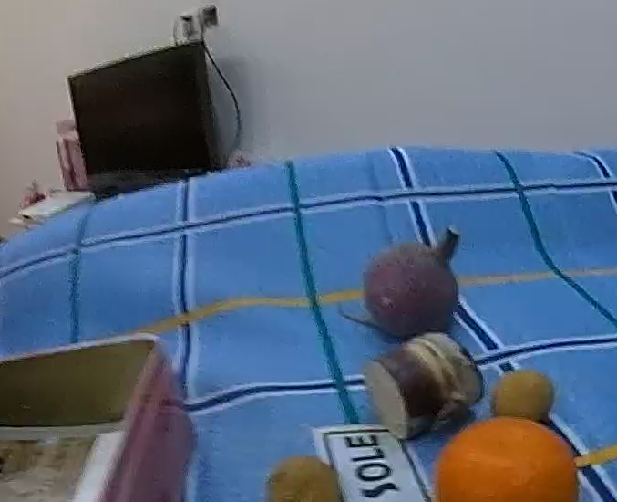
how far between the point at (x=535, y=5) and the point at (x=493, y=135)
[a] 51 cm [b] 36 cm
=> b
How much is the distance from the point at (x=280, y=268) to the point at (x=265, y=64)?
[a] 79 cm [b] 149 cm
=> b
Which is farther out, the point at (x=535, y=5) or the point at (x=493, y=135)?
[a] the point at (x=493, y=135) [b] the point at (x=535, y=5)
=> a
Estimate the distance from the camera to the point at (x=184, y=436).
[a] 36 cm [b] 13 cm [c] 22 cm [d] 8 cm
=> c
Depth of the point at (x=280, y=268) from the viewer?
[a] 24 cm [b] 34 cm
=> b
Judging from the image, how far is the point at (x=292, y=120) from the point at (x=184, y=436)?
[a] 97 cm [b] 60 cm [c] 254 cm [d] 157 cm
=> d
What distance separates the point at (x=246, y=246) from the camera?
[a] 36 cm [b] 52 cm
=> a
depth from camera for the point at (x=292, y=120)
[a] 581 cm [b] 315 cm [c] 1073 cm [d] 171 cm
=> d
